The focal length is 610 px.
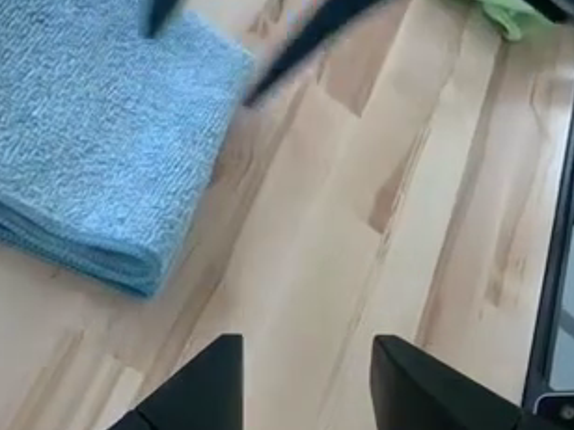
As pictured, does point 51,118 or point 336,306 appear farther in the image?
point 336,306

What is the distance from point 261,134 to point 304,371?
0.13 m

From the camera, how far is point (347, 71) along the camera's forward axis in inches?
15.71

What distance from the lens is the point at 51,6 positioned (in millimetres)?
273

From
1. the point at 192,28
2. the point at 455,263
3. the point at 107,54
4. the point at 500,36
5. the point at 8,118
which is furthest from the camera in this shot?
the point at 500,36

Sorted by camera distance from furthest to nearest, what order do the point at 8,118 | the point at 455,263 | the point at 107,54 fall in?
the point at 455,263
the point at 107,54
the point at 8,118

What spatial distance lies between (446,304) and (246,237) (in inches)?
5.62

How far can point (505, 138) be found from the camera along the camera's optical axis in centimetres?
47.5

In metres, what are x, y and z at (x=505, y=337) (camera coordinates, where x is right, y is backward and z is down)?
(0.144, -0.397, 0.081)

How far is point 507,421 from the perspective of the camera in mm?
72

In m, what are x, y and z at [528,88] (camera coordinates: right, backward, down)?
(0.200, -0.518, -0.104)

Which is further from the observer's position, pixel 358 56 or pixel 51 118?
pixel 358 56

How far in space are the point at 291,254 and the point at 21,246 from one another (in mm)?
137

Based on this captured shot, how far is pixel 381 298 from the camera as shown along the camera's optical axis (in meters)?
0.35

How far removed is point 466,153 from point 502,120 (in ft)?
0.21

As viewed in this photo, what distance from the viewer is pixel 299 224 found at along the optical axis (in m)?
0.33

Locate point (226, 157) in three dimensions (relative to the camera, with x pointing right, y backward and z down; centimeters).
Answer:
(-3.2, -32.1, -3.0)

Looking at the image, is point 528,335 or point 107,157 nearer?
point 107,157

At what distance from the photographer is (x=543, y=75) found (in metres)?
0.54

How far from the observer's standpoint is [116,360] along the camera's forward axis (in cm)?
25.2

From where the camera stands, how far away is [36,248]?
9.75 inches

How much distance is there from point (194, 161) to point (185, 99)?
33 mm

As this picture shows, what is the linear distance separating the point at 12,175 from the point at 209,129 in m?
0.10
